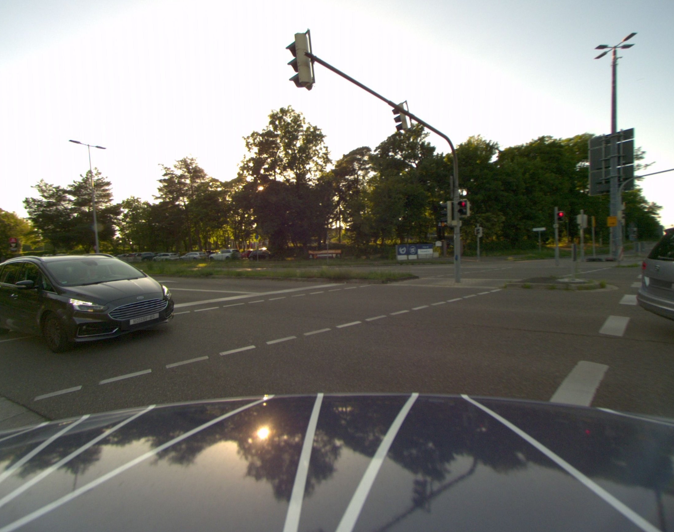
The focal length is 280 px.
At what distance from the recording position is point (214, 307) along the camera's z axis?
8.20m

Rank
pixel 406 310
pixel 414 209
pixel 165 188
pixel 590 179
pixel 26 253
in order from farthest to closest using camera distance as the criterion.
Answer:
pixel 26 253
pixel 165 188
pixel 414 209
pixel 590 179
pixel 406 310

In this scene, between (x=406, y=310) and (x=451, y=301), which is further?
(x=451, y=301)

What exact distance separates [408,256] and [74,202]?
156ft

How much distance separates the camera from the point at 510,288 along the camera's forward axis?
9341mm

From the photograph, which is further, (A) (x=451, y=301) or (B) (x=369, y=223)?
(B) (x=369, y=223)

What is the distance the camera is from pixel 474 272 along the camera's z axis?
15451mm

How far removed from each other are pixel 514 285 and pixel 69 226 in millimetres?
54758

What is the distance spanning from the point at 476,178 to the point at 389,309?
36517 mm

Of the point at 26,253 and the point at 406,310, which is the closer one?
the point at 406,310

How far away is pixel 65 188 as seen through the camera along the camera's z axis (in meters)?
39.9

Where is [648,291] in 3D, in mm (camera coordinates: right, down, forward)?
(3935, 315, 3820)

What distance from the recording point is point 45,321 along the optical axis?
15.0 ft

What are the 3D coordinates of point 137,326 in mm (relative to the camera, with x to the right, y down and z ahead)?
(-3520, 1058, 4771)

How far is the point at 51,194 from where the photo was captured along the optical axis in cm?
3766

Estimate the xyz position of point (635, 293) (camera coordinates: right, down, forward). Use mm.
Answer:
(3905, 352, 3944)

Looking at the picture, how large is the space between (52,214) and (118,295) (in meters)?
49.6

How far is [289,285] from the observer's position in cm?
1220

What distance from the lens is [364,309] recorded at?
24.0 feet

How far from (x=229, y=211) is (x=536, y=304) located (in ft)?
173

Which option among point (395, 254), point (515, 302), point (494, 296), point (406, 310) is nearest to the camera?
point (406, 310)

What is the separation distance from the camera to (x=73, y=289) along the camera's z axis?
5.79 meters

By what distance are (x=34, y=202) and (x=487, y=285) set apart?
5512 cm
